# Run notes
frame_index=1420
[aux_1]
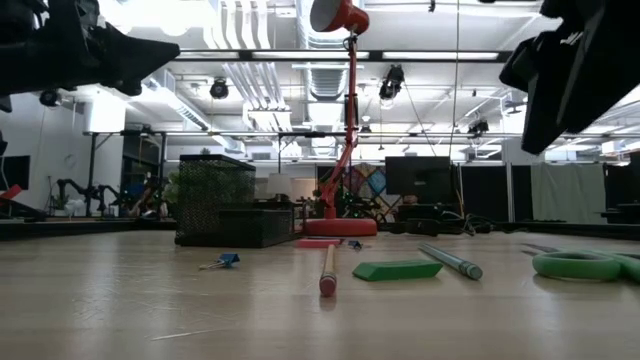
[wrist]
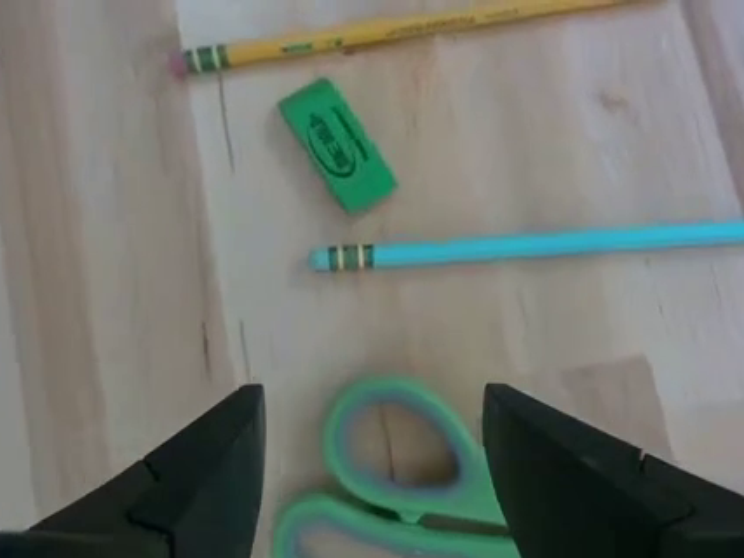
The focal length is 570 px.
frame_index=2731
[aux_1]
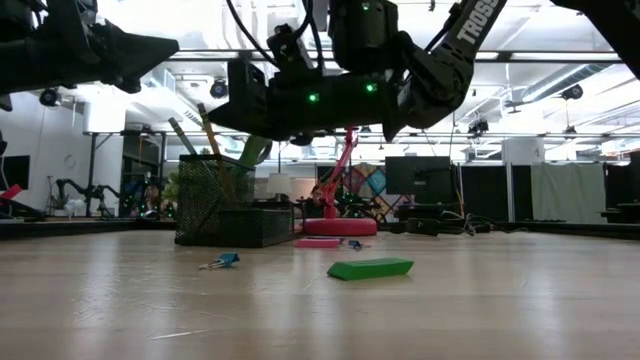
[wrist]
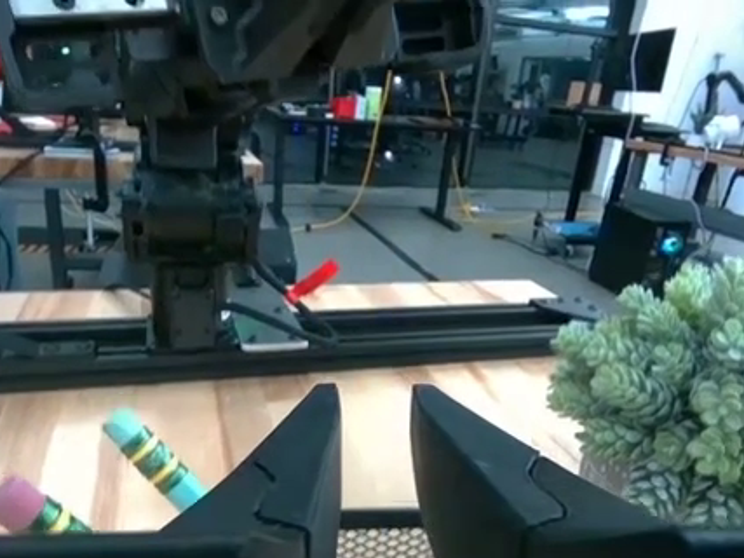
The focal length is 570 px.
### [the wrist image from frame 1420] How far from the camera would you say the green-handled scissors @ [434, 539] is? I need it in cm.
17.3

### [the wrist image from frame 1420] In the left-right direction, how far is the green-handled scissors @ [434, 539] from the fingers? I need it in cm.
2.1 to the right

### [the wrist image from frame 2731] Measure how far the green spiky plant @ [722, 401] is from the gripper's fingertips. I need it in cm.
15.8

